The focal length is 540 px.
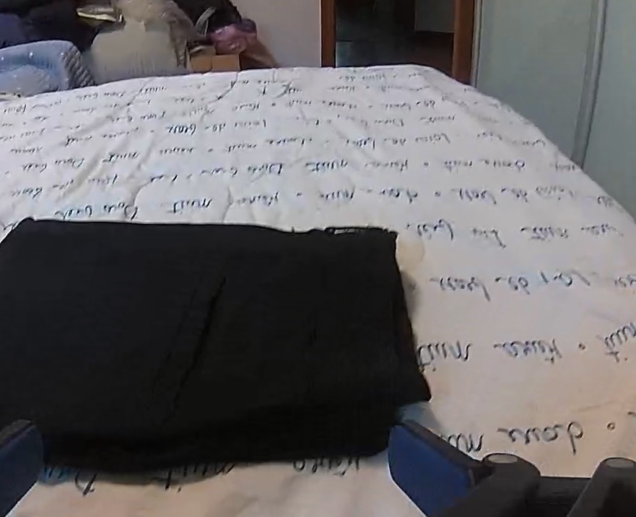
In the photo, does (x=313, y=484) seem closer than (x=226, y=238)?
Yes

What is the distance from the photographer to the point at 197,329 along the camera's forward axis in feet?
1.01

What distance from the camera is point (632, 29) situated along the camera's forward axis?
74.3 cm

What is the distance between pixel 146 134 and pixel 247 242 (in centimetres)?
31.4

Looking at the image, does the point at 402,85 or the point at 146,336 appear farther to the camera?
the point at 402,85

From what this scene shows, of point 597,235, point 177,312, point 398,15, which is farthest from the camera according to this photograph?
point 398,15

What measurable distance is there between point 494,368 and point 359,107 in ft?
1.51

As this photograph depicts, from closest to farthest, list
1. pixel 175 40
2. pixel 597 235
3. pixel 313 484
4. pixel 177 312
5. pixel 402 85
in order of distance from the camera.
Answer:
pixel 313 484 → pixel 177 312 → pixel 597 235 → pixel 402 85 → pixel 175 40

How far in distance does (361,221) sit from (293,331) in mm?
158

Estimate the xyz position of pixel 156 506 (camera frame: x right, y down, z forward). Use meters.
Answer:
(-0.073, 0.117, 0.226)

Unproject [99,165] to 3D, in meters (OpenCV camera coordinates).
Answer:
(-0.232, -0.104, 0.545)

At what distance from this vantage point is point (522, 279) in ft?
1.25

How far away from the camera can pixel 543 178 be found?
0.52m

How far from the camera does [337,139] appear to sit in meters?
0.59

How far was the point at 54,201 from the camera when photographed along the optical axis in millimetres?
474

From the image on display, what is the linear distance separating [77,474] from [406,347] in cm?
19.2

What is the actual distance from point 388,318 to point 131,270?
17.6 cm

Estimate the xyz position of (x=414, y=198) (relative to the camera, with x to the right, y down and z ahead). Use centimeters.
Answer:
(8.6, -5.3, 47.2)

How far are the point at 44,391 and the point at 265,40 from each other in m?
2.73

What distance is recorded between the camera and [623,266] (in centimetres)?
39.5

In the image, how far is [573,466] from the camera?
9.80 inches

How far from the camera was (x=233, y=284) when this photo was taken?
343mm

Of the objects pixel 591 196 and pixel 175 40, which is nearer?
pixel 591 196
